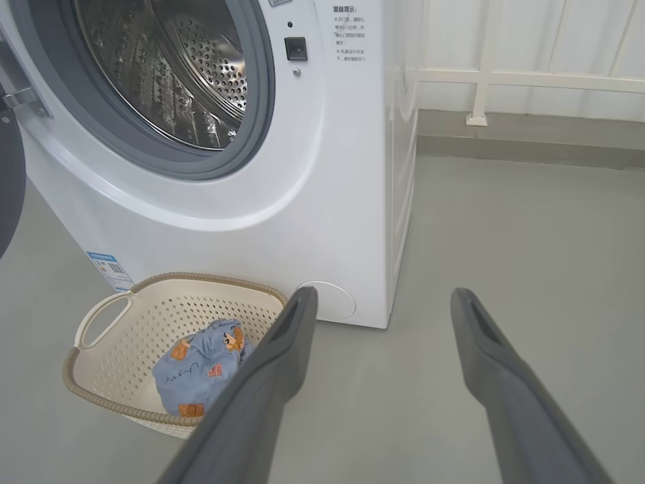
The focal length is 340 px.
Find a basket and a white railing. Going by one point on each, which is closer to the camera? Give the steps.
Basket: pixel (177, 300), depth ≈ 60.5 cm
White railing: pixel (483, 76), depth ≈ 111.4 cm
Depths: 60.5 < 111.4
Answer: basket
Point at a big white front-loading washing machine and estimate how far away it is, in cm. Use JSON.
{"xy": [213, 110], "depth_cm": 63.0}
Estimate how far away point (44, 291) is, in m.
0.76
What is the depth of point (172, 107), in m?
0.59
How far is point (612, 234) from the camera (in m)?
0.83
